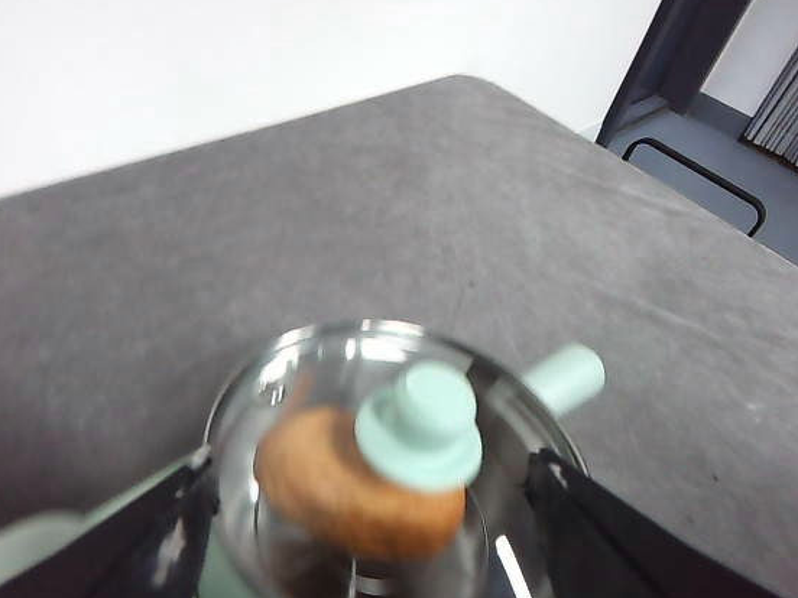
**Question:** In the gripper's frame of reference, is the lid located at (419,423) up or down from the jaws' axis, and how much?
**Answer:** Move 4.4 centimetres down.

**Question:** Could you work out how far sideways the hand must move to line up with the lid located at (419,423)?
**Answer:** Around 1.5 centimetres to the right.

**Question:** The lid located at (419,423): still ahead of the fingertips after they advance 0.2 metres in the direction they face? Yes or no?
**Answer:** no

